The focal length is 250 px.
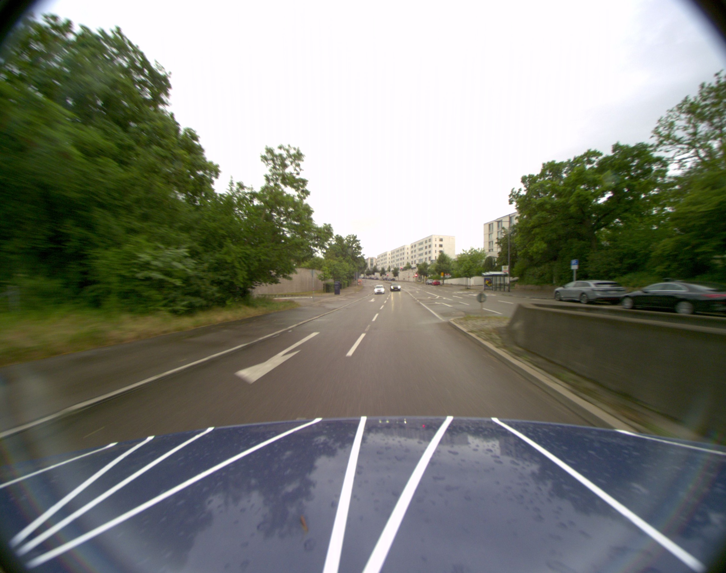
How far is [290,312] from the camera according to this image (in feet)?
53.9

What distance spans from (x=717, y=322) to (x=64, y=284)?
23865 millimetres

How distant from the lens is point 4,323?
242 inches

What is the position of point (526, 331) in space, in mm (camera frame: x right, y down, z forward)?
(3278, 864, 5162)

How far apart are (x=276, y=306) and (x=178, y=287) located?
8.45 m

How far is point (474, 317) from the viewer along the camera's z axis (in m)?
12.7

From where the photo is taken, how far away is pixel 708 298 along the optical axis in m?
9.78

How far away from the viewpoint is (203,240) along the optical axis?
11786 mm

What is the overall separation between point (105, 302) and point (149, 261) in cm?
191

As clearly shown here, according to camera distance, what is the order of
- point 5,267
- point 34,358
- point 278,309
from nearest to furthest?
point 34,358
point 5,267
point 278,309

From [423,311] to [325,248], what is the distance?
23.8 feet

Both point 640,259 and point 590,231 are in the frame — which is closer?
point 640,259

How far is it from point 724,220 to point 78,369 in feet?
94.0

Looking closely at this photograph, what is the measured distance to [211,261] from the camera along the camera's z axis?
12.0 meters

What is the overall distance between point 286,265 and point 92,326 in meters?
9.92

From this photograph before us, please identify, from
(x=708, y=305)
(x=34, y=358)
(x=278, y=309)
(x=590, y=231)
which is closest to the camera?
(x=34, y=358)

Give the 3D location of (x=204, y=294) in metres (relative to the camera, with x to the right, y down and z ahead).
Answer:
(-7.10, 0.23, 11.30)

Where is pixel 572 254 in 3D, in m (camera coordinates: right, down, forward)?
(22.74, -3.84, 27.93)

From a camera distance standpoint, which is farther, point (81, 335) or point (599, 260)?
point (599, 260)

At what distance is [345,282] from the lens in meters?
61.7

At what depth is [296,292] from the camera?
44.1 metres

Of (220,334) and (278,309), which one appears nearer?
(220,334)

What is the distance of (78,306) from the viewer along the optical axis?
8851 millimetres
